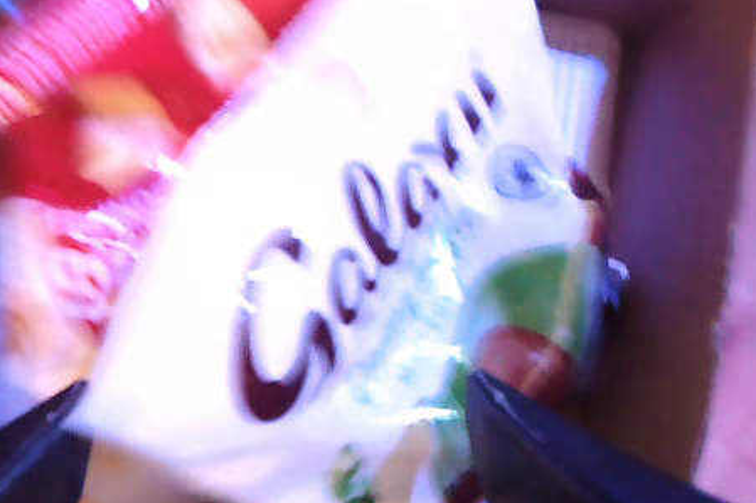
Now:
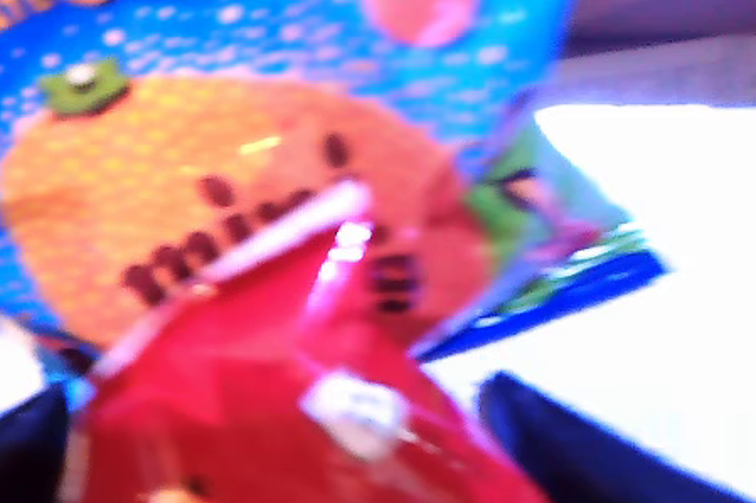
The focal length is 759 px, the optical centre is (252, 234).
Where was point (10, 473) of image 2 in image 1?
on the gripper
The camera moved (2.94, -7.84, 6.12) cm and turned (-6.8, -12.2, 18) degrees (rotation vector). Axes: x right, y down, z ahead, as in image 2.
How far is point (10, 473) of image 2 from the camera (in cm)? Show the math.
In image 1: it moves with the camera, so can't triangulate
Depth: about 10.6 cm
